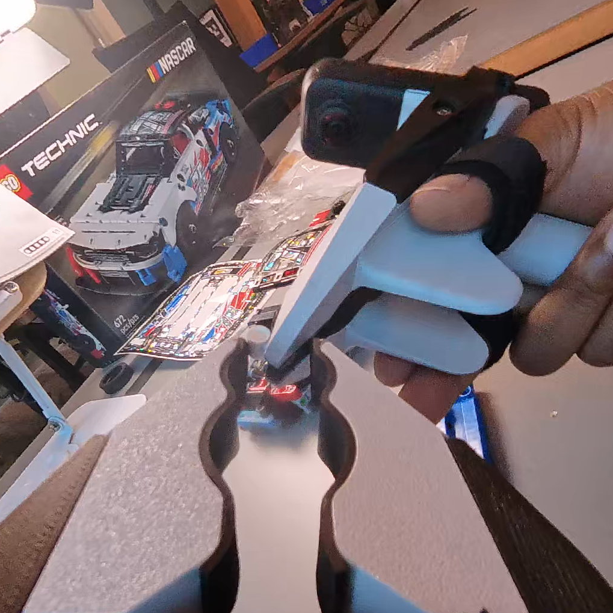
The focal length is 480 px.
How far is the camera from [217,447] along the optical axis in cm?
9.4

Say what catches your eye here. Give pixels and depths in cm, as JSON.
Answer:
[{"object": "black lego box", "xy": [134, 186], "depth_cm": 66.4}, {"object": "colourful sticker sheet", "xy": [203, 305], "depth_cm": 57.2}]

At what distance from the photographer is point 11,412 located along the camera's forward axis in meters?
3.055

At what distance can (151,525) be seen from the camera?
70mm

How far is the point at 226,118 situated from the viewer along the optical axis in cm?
77.2

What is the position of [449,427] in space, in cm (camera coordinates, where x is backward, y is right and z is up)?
(-26.0, 7.7, -6.7)

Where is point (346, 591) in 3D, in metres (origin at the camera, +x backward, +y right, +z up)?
(-0.065, 0.006, -0.042)

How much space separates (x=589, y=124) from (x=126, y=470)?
183 mm

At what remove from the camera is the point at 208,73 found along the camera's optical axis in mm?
757

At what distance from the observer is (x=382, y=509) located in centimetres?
7.6

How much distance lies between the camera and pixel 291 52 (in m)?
3.195

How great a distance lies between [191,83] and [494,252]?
67.1 cm

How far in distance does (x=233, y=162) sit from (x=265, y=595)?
661mm

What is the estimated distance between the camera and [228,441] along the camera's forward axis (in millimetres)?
100
